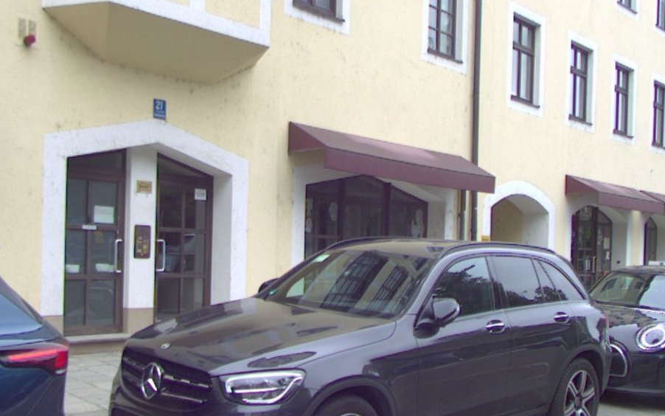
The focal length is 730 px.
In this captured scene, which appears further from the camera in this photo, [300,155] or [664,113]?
[664,113]

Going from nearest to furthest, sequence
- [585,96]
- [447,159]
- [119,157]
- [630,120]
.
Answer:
[119,157]
[447,159]
[585,96]
[630,120]

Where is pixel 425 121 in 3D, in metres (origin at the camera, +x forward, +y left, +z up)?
(14.21, -1.69, 1.55)

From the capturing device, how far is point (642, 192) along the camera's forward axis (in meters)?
20.1

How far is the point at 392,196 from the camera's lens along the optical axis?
14026 millimetres

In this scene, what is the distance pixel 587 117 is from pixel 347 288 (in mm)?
14523

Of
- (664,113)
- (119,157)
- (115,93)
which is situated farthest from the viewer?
(664,113)

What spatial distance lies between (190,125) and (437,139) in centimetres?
602

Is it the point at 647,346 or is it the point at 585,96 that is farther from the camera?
the point at 585,96

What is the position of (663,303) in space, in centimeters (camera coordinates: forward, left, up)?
(862, -366, -104)

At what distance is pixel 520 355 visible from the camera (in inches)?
222

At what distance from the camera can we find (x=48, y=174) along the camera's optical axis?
8.38 m

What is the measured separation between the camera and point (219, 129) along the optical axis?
1036 centimetres

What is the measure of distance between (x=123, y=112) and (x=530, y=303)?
563cm

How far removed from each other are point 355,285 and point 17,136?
434 cm

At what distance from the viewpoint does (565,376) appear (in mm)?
6091

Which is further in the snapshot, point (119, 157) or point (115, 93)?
point (119, 157)

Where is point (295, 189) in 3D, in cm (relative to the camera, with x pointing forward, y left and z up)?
(1161, 60, 29)

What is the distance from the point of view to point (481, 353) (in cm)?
516

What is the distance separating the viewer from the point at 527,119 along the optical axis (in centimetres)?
1714

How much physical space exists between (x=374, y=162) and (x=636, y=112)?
1282 centimetres

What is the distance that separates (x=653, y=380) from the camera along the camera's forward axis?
770 centimetres

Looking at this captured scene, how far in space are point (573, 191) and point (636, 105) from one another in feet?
15.0
